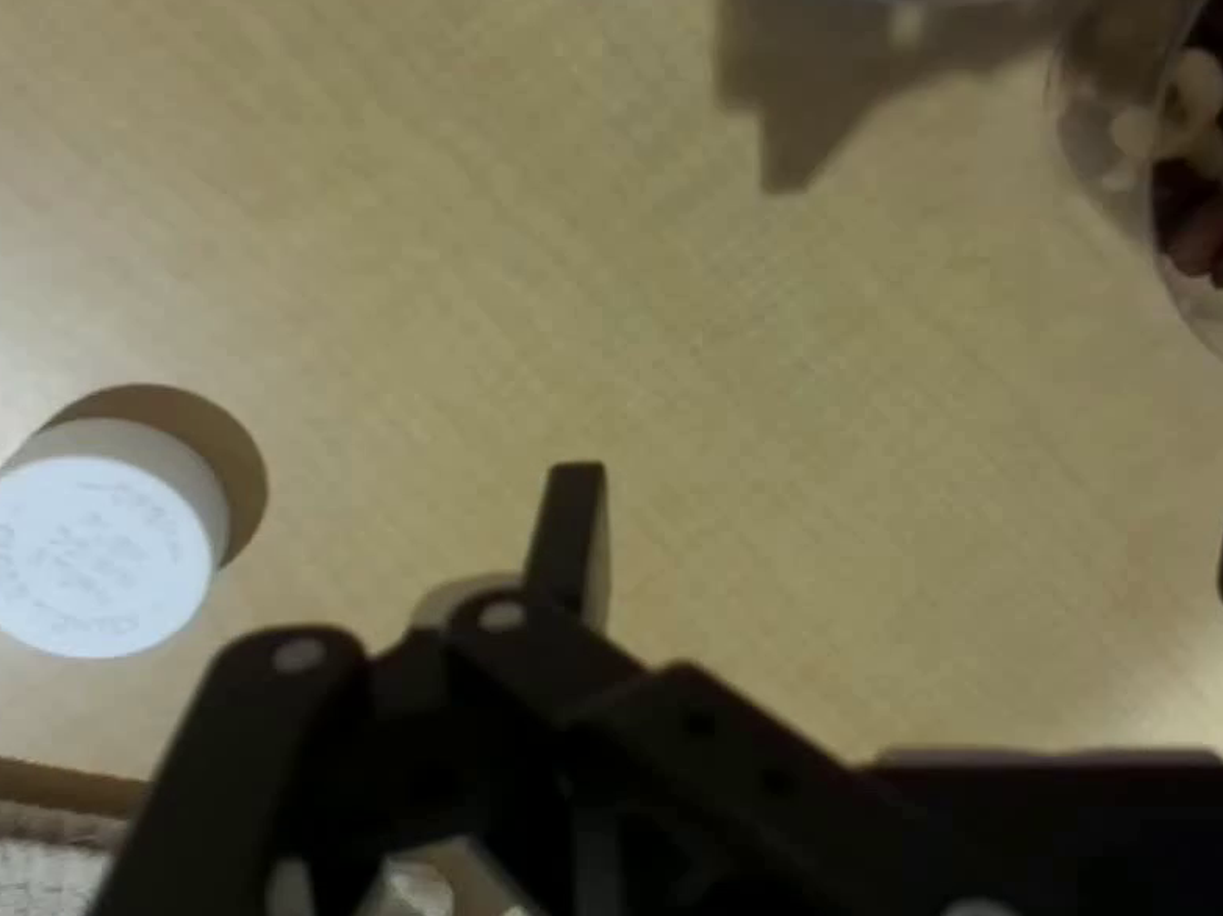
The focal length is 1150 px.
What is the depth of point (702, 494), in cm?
25.6
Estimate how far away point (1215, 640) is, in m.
0.303
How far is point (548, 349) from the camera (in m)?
0.236
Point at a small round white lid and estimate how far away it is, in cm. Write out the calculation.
Location: (94, 540)
Edge pixels: (39, 650), (150, 429)
Size in the image = √((150 − 39)² + (650 − 429)²) = 247 px
Physical size ≈ 4.7 cm
Depth = focal length × physical size ÷ size in the image = 1150 × 4.7 ÷ 247 = 21.9 cm
